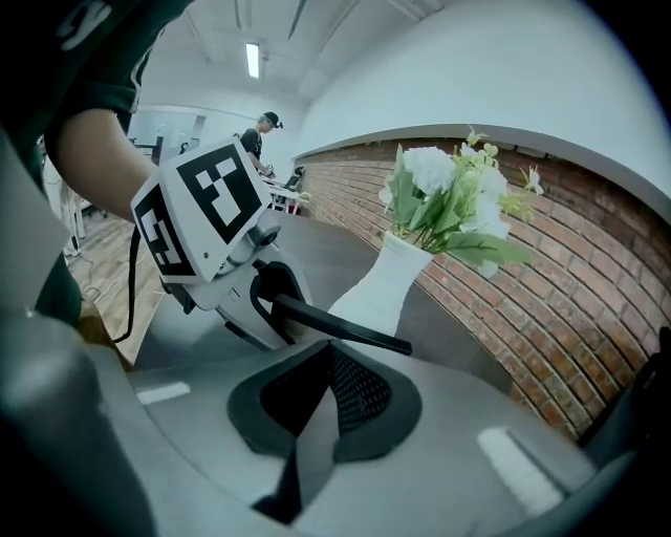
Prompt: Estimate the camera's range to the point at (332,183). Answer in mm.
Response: Around 1567 mm.

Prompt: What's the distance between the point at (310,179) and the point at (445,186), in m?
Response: Approximately 2.486 m.

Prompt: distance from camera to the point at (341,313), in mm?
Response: That's 199 mm.

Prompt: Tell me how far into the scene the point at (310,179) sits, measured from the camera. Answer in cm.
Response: Its depth is about 223.5 cm.

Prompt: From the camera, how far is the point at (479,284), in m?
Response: Estimated at 0.442 m.

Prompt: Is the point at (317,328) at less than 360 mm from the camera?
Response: yes

